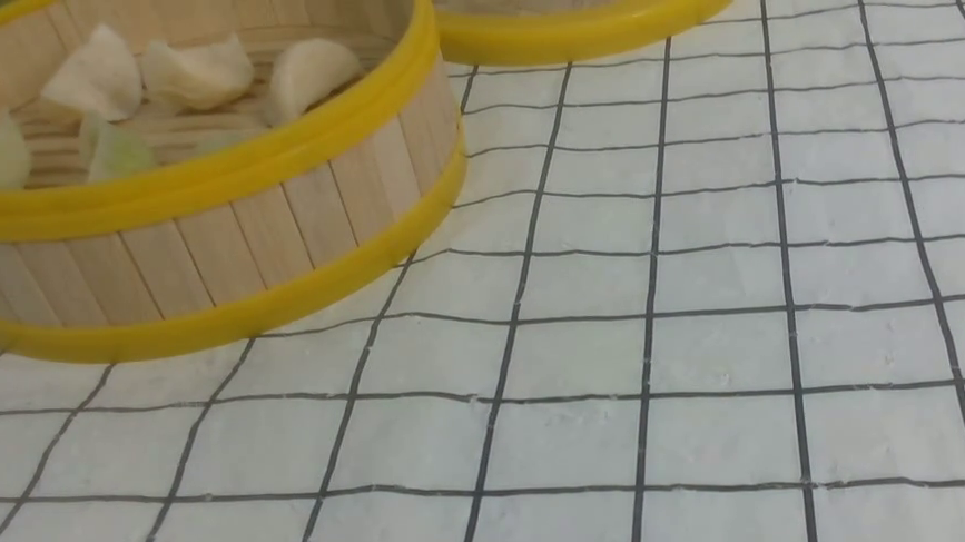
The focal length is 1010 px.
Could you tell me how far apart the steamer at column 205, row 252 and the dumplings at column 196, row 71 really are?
13.2 cm
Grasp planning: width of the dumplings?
2.7 cm
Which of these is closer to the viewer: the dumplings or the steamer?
the steamer
